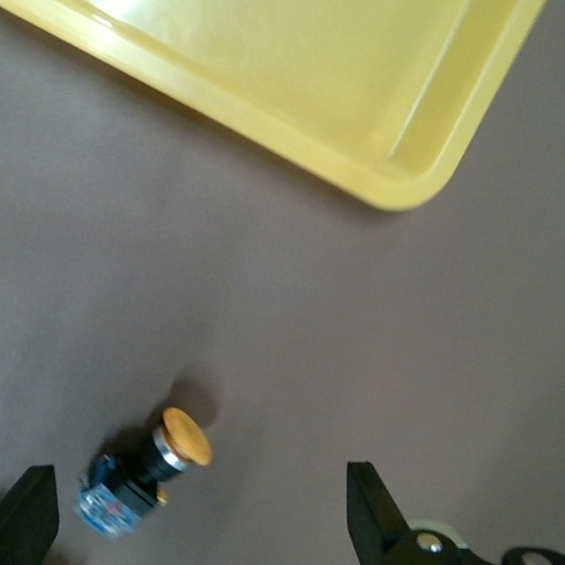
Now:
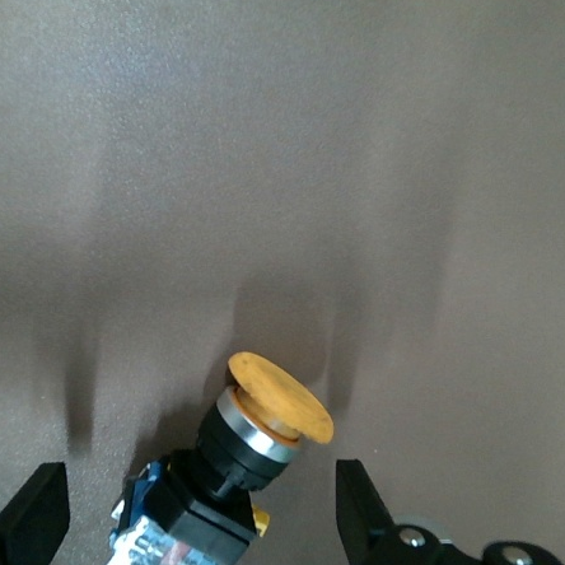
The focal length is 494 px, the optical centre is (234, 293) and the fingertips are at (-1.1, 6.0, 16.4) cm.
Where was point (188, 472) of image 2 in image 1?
[130, 466]
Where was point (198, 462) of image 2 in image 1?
[136, 462]
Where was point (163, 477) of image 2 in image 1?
[116, 467]
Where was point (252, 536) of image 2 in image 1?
[155, 503]
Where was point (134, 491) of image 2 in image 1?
[97, 470]
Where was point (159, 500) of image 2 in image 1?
[111, 478]
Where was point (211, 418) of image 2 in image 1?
[148, 440]
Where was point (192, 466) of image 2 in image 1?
[133, 463]
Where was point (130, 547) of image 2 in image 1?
[91, 499]
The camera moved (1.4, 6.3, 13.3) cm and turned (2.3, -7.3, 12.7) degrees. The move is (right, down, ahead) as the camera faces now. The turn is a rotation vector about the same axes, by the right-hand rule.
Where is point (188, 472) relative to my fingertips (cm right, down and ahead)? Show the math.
Match in image 1: (130, 466)
Lens distortion: small
Without the rotation = (130, 466) rotated by (-2.3, 7.3, -12.7) degrees = (235, 498)
Shift in x = 235 − 188 = 47 px
Pixels from centre = 235 − 234 = 1 px
Depth = (focal length × move right − pixels from centre × move ahead) ÷ shift = (494 × 1.4 − 1 × 13.3) ÷ 47 = (691.6 − 13.3) ÷ 47 = 678.3 ÷ 47 = 14.4 cm
Right of the camera = (x − centre x) × depth ÷ focal length = (188 − 234) × 14.4 ÷ 494 = -1.3 cm
Down from the camera = (y − centre y) × depth ÷ focal length = (472 − 293) × 14.4 ÷ 494 = 5.2 cm
Offset = (right, down, depth) − fingertips = (-1.3, 5.2, 14.4) − (-1.1, 6.0, 16.4) = (-0.2, -0.8, -2.0) cm
Between the fingers? yes
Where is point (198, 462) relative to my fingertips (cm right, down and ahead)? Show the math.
Match in image 1: (136, 462)
Lens distortion: small
Without the rotation = (136, 462) rotated by (-2.3, 7.3, -12.7) degrees = (240, 493)
Shift in x = 240 − 198 = 42 px
Pixels from centre = 240 − 234 = 6 px
Depth = (focal length × move right − pixels from centre × move ahead) ÷ shift = (494 × 1.4 − 6 × 13.3) ÷ 42 = (691.6 − 79.8) ÷ 42 = 611.8 ÷ 42 = 14.6 cm
Right of the camera = (x − centre x) × depth ÷ focal length = (198 − 234) × 14.6 ÷ 494 = -1.1 cm
Down from the camera = (y − centre y) × depth ÷ focal length = (462 − 293) × 14.6 ÷ 494 = 5.0 cm
Offset = (right, down, depth) − fingertips = (-1.1, 5.0, 14.6) − (-1.1, 6.0, 16.4) = (0.0, -1.0, -1.8) cm
Between the fingers? maybe
